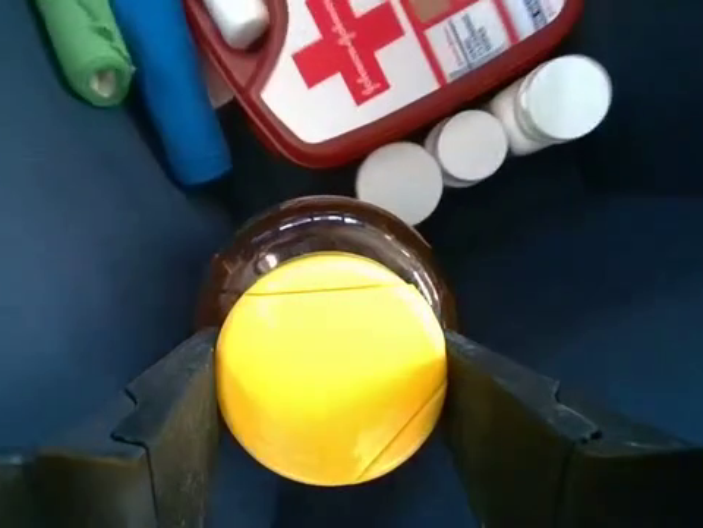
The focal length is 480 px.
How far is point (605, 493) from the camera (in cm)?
5.5
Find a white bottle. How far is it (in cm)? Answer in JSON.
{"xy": [551, 107], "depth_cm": 22.8}
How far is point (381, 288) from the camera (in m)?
0.091
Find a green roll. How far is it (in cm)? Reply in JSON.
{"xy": [90, 46], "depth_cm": 19.8}
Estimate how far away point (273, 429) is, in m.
0.091
